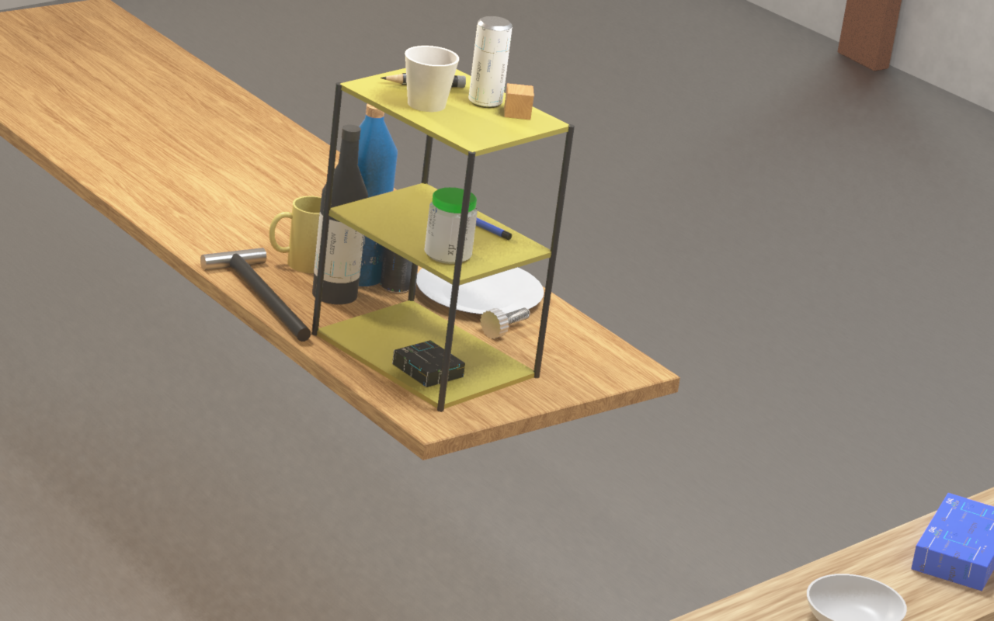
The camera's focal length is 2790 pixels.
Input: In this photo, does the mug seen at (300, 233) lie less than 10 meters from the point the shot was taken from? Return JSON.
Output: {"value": true}
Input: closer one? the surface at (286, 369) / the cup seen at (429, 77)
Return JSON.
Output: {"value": "cup seen at (429, 77)"}
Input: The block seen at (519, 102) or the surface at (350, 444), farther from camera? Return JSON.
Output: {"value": "surface at (350, 444)"}
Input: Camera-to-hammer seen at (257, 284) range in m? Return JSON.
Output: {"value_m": 4.61}
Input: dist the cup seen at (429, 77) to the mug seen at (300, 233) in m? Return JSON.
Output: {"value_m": 0.56}
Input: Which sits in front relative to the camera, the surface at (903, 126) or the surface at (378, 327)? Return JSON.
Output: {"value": "surface at (378, 327)"}
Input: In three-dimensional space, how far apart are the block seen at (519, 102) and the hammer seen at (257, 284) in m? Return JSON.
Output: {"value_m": 0.61}
